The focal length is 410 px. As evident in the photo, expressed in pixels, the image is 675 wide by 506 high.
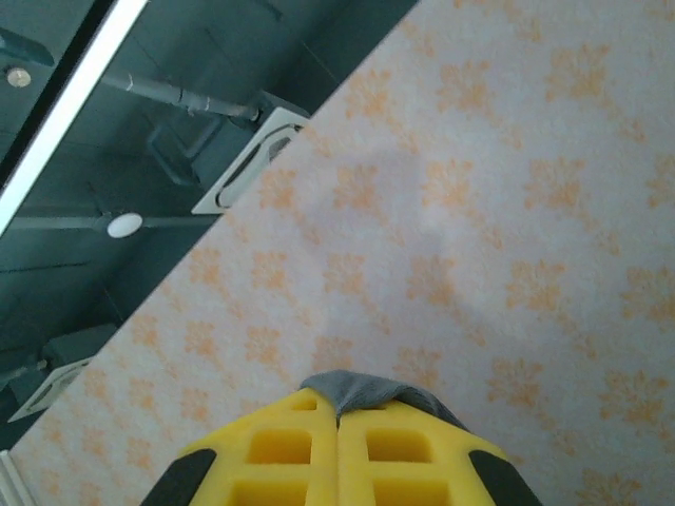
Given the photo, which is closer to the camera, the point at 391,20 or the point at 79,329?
the point at 391,20

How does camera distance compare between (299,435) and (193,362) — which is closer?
(299,435)

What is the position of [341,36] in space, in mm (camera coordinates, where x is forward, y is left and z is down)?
(2876, 4, -1496)

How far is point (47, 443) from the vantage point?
0.67 m

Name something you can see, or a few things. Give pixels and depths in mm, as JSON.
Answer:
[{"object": "shirt", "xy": [373, 393], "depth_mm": 83}]

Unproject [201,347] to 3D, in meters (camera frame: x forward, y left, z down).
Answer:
(0.534, 0.182, 0.127)

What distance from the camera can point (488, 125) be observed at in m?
0.39

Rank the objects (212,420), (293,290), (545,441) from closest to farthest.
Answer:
1. (545,441)
2. (293,290)
3. (212,420)

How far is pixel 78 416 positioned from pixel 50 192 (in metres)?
2.34

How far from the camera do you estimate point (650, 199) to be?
341mm

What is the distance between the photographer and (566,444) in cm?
37.8

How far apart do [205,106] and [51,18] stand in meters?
0.85

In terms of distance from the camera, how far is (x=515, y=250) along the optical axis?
0.38 meters

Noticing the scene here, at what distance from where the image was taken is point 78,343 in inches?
141.36

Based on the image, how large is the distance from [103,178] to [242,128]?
106.0cm

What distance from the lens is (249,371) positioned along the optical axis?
51.0cm

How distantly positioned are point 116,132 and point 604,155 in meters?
2.95

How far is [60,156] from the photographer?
8.390 ft
